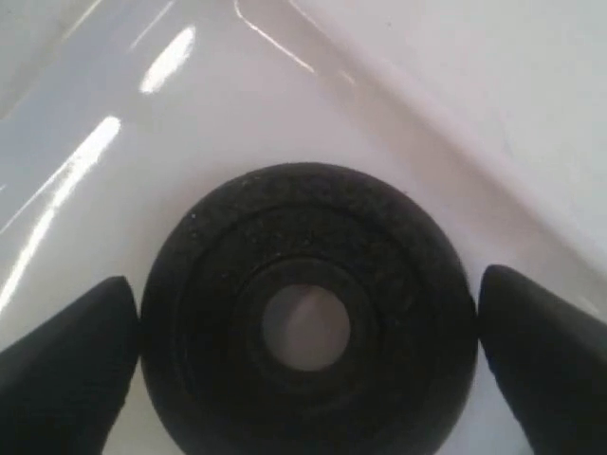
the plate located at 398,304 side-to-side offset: Right by 1.0 inches.
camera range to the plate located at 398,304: 4.5 inches.
